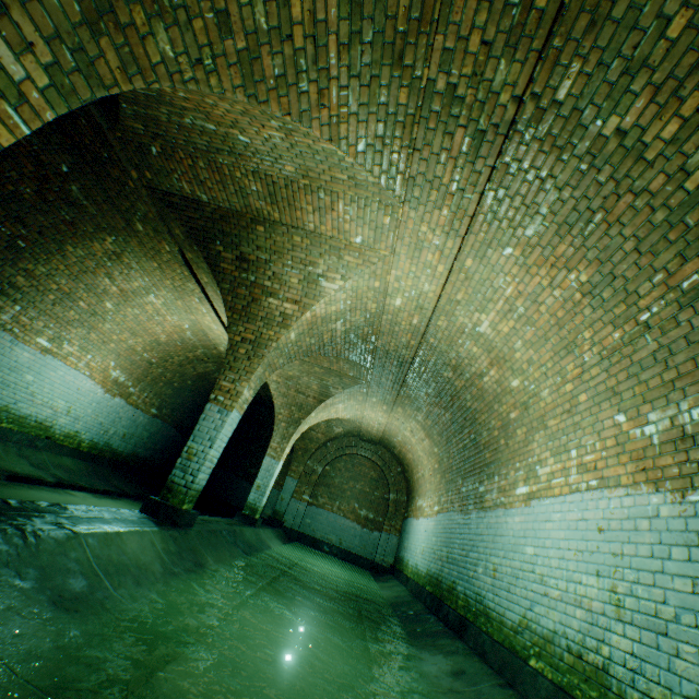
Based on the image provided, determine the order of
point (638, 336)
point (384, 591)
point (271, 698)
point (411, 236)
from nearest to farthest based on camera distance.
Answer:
point (271, 698) → point (638, 336) → point (411, 236) → point (384, 591)

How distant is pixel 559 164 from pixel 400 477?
1348 cm

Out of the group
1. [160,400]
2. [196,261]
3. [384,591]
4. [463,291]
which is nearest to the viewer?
[463,291]

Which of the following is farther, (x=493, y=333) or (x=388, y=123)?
(x=493, y=333)

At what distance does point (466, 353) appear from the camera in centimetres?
613

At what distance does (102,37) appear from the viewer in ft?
6.84

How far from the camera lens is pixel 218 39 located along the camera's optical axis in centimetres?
254

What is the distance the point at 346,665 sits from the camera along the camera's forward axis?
3848 mm

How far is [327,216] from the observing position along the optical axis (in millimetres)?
4910

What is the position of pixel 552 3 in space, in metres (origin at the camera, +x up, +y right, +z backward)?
(2.37, 1.39, -2.39)

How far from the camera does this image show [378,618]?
6.05 meters

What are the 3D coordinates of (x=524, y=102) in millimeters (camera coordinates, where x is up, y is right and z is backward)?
(2129, 1509, -3008)

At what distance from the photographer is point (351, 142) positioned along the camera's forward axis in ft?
11.9

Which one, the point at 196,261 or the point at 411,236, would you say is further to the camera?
the point at 196,261

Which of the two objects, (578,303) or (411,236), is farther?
(411,236)

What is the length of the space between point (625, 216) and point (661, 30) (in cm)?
123

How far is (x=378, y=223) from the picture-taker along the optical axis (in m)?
4.70

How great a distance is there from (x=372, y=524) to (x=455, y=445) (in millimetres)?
8048

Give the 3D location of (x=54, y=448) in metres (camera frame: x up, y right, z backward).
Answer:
(-2.42, -7.24, -8.56)

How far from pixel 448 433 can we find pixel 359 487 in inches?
307

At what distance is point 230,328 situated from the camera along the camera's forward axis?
6.32 m

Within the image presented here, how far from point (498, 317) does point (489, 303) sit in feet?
0.79

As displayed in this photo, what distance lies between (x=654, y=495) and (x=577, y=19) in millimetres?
3552
